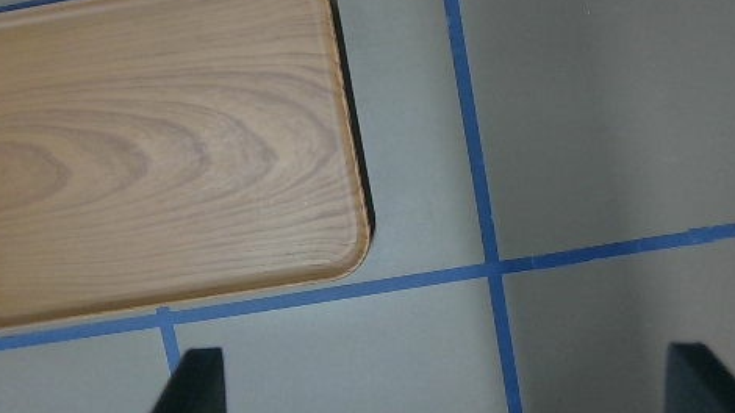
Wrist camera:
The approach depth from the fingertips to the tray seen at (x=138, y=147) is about 13.8 inches.
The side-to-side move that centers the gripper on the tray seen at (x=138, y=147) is 7.3 inches to the left.
